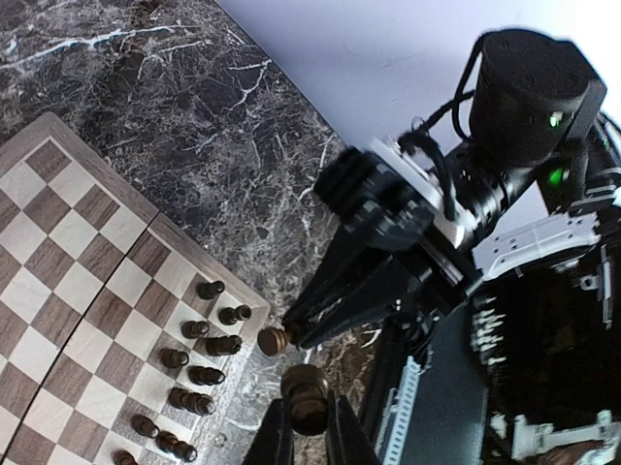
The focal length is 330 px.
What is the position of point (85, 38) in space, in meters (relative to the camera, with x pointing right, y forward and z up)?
(-0.253, 0.285, 0.229)

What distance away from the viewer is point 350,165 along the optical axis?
0.108 meters

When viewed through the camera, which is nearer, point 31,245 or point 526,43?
point 526,43

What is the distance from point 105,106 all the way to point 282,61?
39.2cm

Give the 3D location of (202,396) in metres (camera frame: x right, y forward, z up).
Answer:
(-0.068, 0.201, -0.111)

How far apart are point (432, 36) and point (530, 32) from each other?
429mm

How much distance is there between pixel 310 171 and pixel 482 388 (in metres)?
0.696

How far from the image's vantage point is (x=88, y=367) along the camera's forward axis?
0.190m

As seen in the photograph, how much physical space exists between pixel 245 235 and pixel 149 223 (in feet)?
0.400

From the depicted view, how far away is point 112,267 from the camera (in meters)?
0.229

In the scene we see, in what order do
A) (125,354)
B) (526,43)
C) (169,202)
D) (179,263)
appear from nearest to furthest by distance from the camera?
(526,43), (125,354), (179,263), (169,202)

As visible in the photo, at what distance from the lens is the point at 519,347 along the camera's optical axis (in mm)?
817

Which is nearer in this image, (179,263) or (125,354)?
(125,354)

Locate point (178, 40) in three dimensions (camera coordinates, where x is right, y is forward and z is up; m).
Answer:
(-0.173, 0.389, 0.270)

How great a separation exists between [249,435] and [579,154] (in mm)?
359

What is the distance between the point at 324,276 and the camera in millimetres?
188

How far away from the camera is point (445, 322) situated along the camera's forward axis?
644 millimetres

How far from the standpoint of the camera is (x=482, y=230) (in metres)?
0.185

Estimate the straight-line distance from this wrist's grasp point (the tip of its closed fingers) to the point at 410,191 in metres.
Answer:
0.076

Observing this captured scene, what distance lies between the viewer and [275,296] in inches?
14.43

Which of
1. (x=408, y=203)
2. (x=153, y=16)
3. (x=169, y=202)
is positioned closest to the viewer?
(x=408, y=203)

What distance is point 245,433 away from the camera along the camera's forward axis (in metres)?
0.281

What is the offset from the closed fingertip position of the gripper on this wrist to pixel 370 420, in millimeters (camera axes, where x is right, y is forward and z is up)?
(91, 308, -202)

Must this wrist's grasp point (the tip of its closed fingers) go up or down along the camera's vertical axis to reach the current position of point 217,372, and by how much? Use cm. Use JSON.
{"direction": "down", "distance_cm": 4.7}

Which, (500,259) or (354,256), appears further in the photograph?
(500,259)

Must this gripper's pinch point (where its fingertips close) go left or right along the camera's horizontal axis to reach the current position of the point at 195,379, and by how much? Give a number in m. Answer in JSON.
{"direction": "left", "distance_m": 0.087}

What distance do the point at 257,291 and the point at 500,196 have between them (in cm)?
25.8
